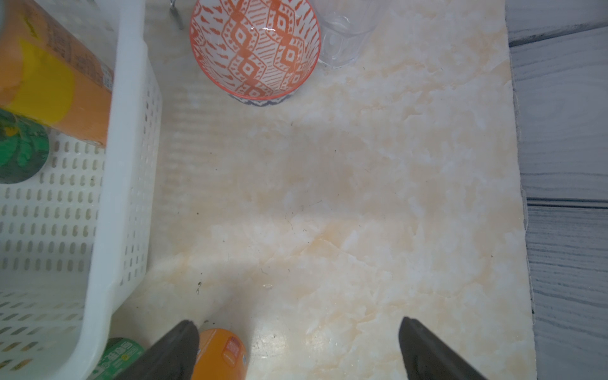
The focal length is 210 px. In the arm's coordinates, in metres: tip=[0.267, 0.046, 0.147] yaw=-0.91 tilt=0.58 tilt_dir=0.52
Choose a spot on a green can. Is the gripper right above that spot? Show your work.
Green can: pixel (123, 351)
Where the gripper would land: (289, 264)
Error right in the picture ≈ -0.149 m
Error up in the picture ≈ -0.066 m
Picture right, in the arm's axes = (cos(yaw), sin(yaw)) = (cos(-0.91), sin(-0.91)) = (0.614, -0.790)
Picture up, in the arm's axes = (-sin(yaw), cos(yaw)) = (0.790, 0.614)
Move = error right · picture right + error up · picture up = -0.149 · (0.614, -0.790) + (-0.066) · (0.790, 0.614) = (-0.144, 0.077) m
Goal = tip + move = (0.267, 0.046) + (-0.144, 0.077) = (0.123, 0.123) m
Length of the move = √((-0.144)² + 0.077²) = 0.163 m
Lined up (within 0.02 m)? 0.163 ≥ 0.02, so no
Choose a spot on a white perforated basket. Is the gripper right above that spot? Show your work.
White perforated basket: pixel (74, 219)
Where the gripper would land: (289, 264)
Error right in the picture ≈ -0.214 m
Error up in the picture ≈ 0.045 m
Picture right, in the arm's axes = (cos(yaw), sin(yaw)) = (cos(-0.91), sin(-0.91)) = (0.614, -0.790)
Picture up, in the arm's axes = (-sin(yaw), cos(yaw)) = (0.790, 0.614)
Move = error right · picture right + error up · picture up = -0.214 · (0.614, -0.790) + 0.045 · (0.790, 0.614) = (-0.096, 0.197) m
Goal = tip + move = (0.267, 0.046) + (-0.096, 0.197) = (0.171, 0.243) m
Length of the move = √((-0.096)² + 0.197²) = 0.219 m
Lined up (within 0.02 m)? 0.219 ≥ 0.02, so no
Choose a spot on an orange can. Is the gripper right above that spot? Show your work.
Orange can: pixel (222, 351)
Where the gripper would land: (289, 264)
Error right in the picture ≈ -0.059 m
Error up in the picture ≈ -0.061 m
Picture right, in the arm's axes = (cos(yaw), sin(yaw)) = (cos(-0.91), sin(-0.91)) = (0.614, -0.790)
Picture up, in the arm's axes = (-sin(yaw), cos(yaw)) = (0.790, 0.614)
Move = error right · picture right + error up · picture up = -0.059 · (0.614, -0.790) + (-0.061) · (0.790, 0.614) = (-0.084, 0.009) m
Goal = tip + move = (0.267, 0.046) + (-0.084, 0.009) = (0.183, 0.055) m
Length of the move = √((-0.084)² + 0.009²) = 0.084 m
Lined up (within 0.02 m)? 0.084 ≥ 0.02, so no
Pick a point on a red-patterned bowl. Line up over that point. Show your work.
Red-patterned bowl: pixel (254, 40)
Where the gripper would land: (289, 264)
Error right in the picture ≈ -0.042 m
Error up in the picture ≈ 0.226 m
Picture right, in the arm's axes = (cos(yaw), sin(yaw)) = (cos(-0.91), sin(-0.91)) = (0.614, -0.790)
Picture up, in the arm's axes = (-sin(yaw), cos(yaw)) = (0.790, 0.614)
Move = error right · picture right + error up · picture up = -0.042 · (0.614, -0.790) + 0.226 · (0.790, 0.614) = (0.153, 0.172) m
Goal = tip + move = (0.267, 0.046) + (0.153, 0.172) = (0.420, 0.218) m
Length of the move = √(0.153² + 0.172²) = 0.230 m
Lined up to begin with (within 0.02 m)? 0.230 ≥ 0.02, so no
